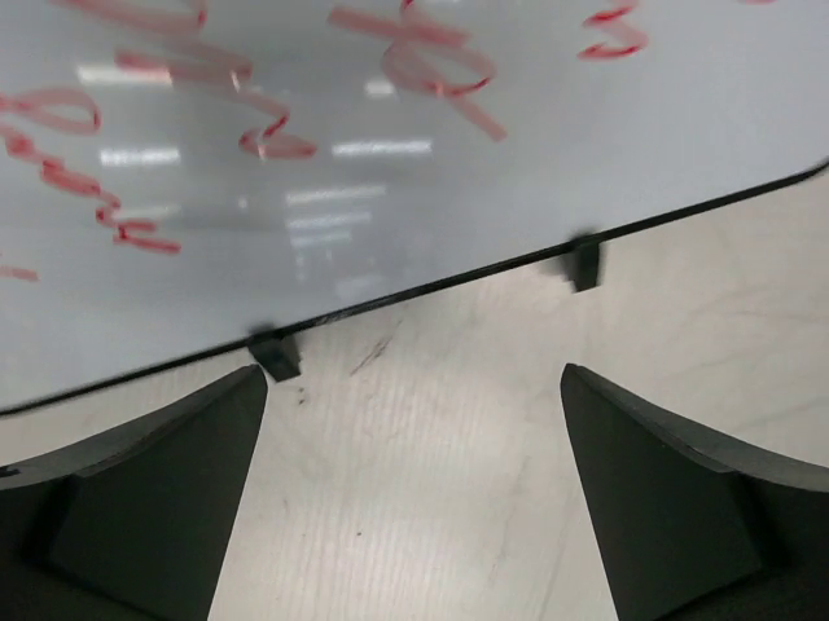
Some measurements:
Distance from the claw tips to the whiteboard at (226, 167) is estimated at 3.7 inches.
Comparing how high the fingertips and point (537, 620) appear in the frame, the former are higher.
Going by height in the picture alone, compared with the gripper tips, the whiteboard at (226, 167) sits higher.
